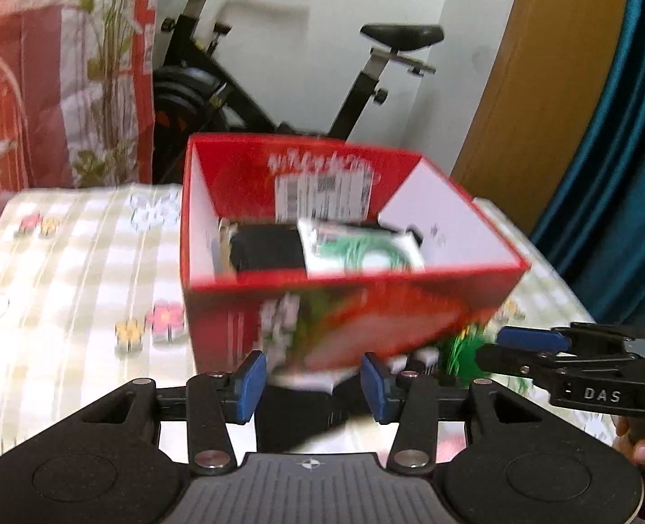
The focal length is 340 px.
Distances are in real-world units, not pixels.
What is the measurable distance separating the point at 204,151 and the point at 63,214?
255 mm

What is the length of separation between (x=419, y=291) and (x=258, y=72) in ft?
3.943

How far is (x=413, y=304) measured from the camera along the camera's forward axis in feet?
0.855

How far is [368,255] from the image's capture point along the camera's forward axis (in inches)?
13.57

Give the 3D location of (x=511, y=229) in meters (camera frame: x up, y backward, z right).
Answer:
(0.074, -0.635, 0.400)

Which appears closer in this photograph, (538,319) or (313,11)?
(538,319)

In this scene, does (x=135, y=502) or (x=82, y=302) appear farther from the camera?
(x=82, y=302)

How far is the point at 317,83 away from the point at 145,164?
70.3cm

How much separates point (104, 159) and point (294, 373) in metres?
0.734

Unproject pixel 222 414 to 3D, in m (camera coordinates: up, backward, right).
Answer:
(-0.037, -0.074, -0.024)

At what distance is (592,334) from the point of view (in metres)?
0.186

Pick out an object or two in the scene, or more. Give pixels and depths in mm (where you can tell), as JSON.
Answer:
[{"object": "coiled green cable", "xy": [360, 249]}, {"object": "white shipping label", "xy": [322, 195], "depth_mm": 435}]

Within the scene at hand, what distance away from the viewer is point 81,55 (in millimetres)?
454

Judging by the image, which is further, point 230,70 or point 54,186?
point 230,70

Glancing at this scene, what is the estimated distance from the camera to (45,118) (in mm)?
424

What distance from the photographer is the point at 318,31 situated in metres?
1.048

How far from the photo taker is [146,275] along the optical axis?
34.4 cm

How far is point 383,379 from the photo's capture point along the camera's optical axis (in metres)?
0.102
